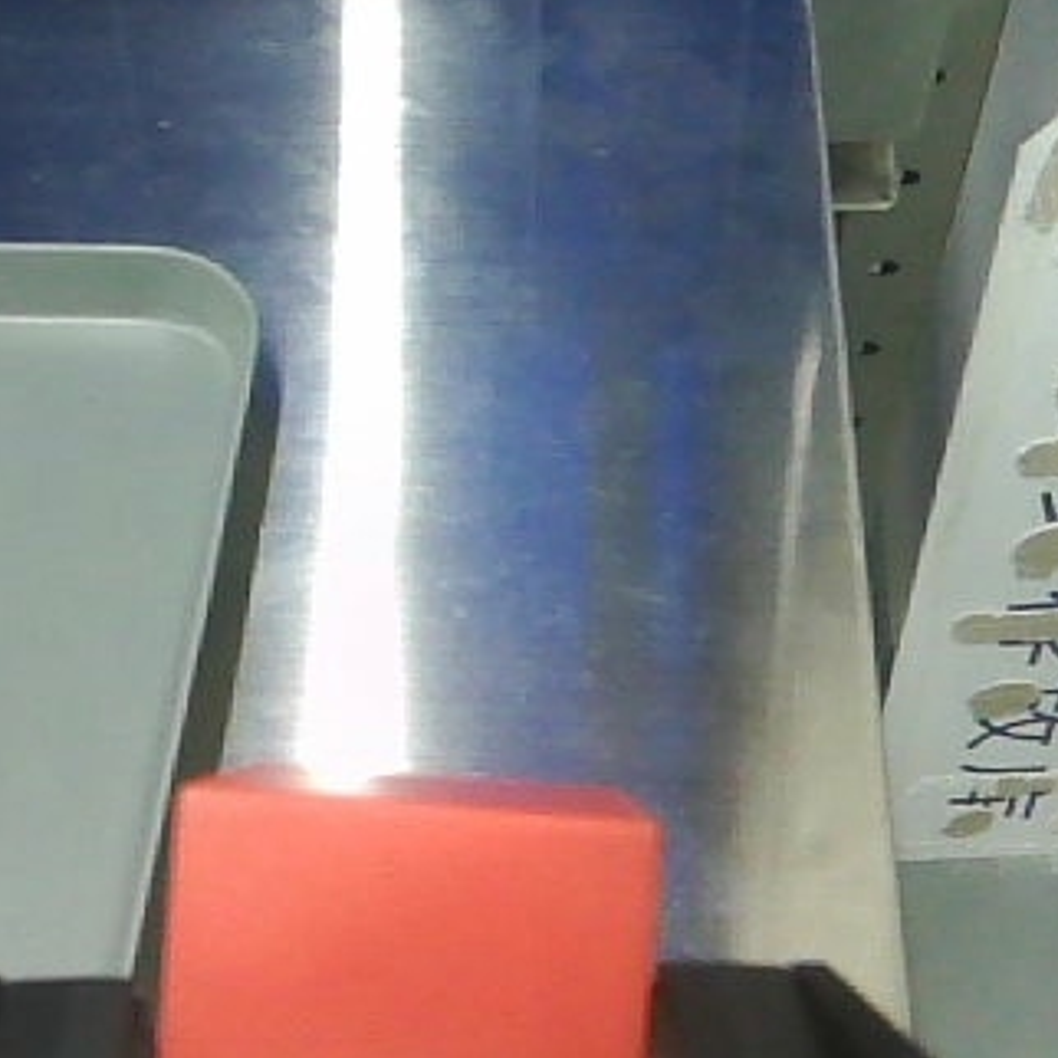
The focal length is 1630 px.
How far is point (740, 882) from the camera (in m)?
0.308
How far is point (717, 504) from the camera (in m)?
0.364
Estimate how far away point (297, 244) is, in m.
0.428
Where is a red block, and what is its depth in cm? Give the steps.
Location: (405, 984)
Edge pixels: (159, 1023), (644, 1054)
Size in pixels = sqrt((644 - 159)^2 + (1054 - 1023)^2) = 486 px
Actual size ≈ 3.1 cm
Distance from the camera = focal length * actual size / size in pixels = 1630 * 3.1 / 486 = 10.4 cm
